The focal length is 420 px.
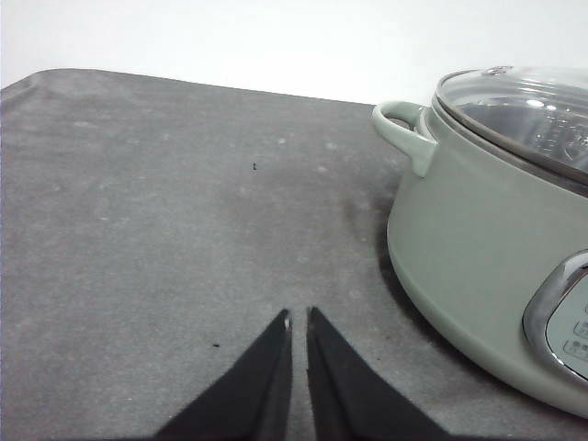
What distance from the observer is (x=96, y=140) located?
1.543 ft

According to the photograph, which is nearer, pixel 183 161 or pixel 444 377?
pixel 444 377

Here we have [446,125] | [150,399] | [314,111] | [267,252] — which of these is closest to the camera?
[150,399]

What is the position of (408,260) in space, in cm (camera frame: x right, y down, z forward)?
(6.9, 2.7, 28.0)

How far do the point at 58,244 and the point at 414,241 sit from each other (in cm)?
26.1

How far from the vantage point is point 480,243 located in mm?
223

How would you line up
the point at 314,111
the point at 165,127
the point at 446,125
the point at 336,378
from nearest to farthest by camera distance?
the point at 336,378 → the point at 446,125 → the point at 165,127 → the point at 314,111

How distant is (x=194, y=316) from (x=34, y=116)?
1.269 ft

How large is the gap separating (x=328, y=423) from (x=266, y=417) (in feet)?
0.047

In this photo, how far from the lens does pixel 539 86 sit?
1.155ft

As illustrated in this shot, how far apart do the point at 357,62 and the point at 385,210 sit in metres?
0.378

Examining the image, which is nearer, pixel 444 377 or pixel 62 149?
pixel 444 377

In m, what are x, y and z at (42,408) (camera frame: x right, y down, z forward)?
(-0.133, 0.095, 0.210)

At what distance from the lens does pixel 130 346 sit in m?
0.249

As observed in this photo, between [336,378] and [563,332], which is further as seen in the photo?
[563,332]

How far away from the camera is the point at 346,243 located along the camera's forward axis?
1.203ft

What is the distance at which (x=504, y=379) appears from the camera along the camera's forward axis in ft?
0.799

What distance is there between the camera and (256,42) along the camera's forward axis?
2.223 feet

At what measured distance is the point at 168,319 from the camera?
0.886 feet

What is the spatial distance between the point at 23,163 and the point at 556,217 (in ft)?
1.468

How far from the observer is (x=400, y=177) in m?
0.495

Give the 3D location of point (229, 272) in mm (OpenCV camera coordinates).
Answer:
(-58, 40, 316)

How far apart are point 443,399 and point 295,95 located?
0.588m
